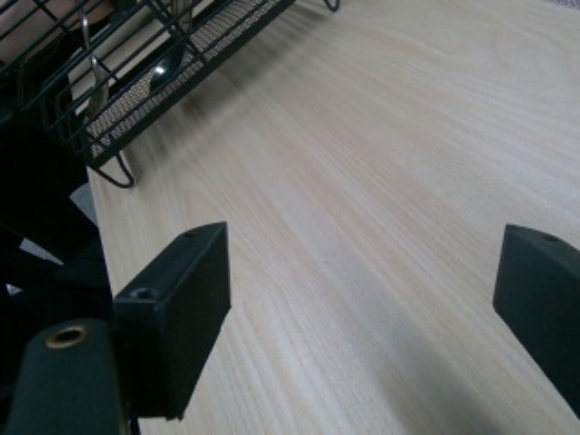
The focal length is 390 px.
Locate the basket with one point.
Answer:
(77, 116)

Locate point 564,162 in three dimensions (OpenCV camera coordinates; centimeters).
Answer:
(10.6, -2.1, 14.3)

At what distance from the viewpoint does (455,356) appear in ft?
0.42

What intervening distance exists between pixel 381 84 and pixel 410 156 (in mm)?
58

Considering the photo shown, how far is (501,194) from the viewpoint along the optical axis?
0.15m

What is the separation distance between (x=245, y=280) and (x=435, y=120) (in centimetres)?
12.0

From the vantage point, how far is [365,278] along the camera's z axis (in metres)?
0.16

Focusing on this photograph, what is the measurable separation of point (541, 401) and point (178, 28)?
0.860 feet

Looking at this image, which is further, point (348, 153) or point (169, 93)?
point (169, 93)

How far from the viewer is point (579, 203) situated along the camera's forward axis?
13.3 cm

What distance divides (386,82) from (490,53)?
0.05 metres

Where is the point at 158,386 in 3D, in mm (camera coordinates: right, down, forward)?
(-23, 29, 70)

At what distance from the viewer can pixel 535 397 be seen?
0.11m

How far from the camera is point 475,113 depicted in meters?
0.17

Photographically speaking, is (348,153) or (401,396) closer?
(401,396)

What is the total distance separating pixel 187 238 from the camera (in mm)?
93

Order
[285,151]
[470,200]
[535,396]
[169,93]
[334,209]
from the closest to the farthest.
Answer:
[535,396]
[470,200]
[334,209]
[285,151]
[169,93]

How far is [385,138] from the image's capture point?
194 mm
